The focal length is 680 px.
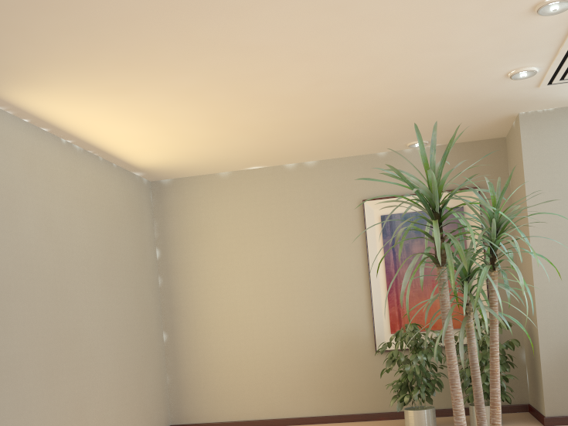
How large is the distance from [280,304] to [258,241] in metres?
0.78

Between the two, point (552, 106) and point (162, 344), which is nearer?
point (552, 106)

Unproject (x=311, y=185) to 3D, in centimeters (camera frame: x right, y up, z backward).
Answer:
(32, 30, -803)

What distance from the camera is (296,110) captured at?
20.1 feet

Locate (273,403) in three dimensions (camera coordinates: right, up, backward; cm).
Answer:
(-12, -221, -776)

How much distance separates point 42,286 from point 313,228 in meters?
3.33

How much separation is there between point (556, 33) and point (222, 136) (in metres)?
3.12

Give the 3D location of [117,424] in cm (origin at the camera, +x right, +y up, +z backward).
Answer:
(-166, -209, -657)

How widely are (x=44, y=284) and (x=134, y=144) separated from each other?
5.68 feet

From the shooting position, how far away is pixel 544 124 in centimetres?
673

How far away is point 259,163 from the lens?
26.1 feet

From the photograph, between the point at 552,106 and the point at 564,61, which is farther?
the point at 552,106

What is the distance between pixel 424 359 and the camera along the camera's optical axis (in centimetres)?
663

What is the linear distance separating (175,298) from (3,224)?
10.4 ft

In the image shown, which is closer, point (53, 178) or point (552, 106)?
point (53, 178)

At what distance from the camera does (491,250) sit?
301cm

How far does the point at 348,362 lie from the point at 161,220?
9.21 ft

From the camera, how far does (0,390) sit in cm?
484

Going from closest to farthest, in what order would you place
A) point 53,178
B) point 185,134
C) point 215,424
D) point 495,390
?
point 495,390, point 53,178, point 185,134, point 215,424

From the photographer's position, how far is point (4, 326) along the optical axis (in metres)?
5.03

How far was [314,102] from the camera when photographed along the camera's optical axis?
5.95 m

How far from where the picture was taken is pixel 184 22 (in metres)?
4.27

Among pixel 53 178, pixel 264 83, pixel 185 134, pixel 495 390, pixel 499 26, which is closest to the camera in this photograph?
pixel 495 390
